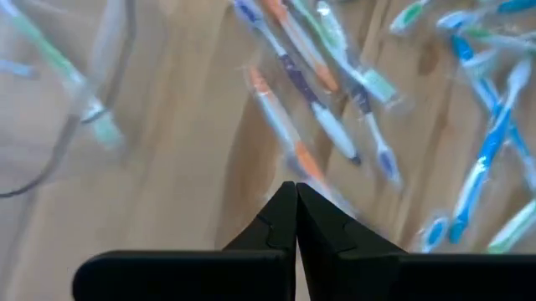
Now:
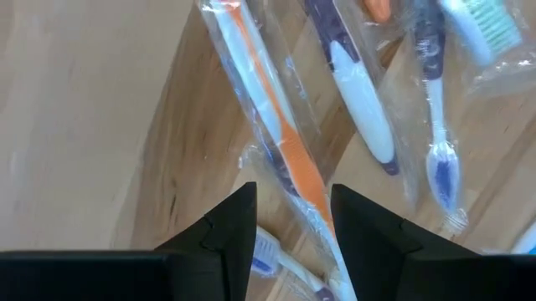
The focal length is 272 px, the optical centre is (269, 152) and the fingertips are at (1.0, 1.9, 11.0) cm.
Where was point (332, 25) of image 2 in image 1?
[311, 94]
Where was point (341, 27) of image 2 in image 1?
[314, 95]
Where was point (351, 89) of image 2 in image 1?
[325, 122]
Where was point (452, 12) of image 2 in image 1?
[364, 83]
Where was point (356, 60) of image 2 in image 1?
[325, 108]
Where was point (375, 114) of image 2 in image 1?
[340, 133]
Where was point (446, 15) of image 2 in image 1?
[364, 86]
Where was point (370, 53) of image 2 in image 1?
[332, 104]
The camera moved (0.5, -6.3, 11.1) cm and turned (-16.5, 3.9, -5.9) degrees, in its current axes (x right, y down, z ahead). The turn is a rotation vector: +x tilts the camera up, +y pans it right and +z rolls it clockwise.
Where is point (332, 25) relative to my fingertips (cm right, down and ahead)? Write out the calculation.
Same point in image 1: (311, 94)
Lens distortion: small
Corrected for the turn = (311, 94) rotated by (16.5, -3.9, 5.9) degrees = (306, 10)
Disparity in x = 306 - 332 = -26 px
Pixels from centre = 306 - 269 = 37 px
Depth = (focal length * move right - pixels from centre * move ahead) / disparity = (272 * 0.5 - 37 * 11.1) / (-26) = (136 - 410.7) / (-26) = -274.7 / (-26) = 10.6 cm
Right of the camera = (x - centre x) * depth / focal length = (332 - 269) * 10.6 / 272 = 2.5 cm
Down from the camera = (y - centre y) * depth / focal length = (25 - 152) * 10.6 / 272 = -4.9 cm
From the fingertips = (right, down, depth) - fingertips = (2.5, -4.9, 10.6) - (1.0, 1.9, 11.0) = (1.5, -6.8, -0.4) cm
Between the fingers? no
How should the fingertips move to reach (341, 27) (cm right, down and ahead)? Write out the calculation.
Same point in image 1: (314, 95)
Lens distortion: small
Corrected for the turn = (314, 95) rotated by (16.5, -3.9, 5.9) degrees = (309, 11)
Disparity in x = 309 - 341 = -32 px
Pixels from centre = 309 - 269 = 40 px
Depth = (focal length * move right - pixels from centre * move ahead) / disparity = (272 * 0.5 - 40 * 11.1) / (-32) = (136 - 444) / (-32) = -308 / (-32) = 9.6 cm
Right of the camera = (x - centre x) * depth / focal length = (341 - 269) * 9.6 / 272 = 2.5 cm
Down from the camera = (y - centre y) * depth / focal length = (27 - 152) * 9.6 / 272 = -4.4 cm
From the fingertips = (right, down, depth) - fingertips = (2.5, -4.4, 9.6) - (1.0, 1.9, 11.0) = (1.5, -6.3, -1.4) cm
Between the fingers? no
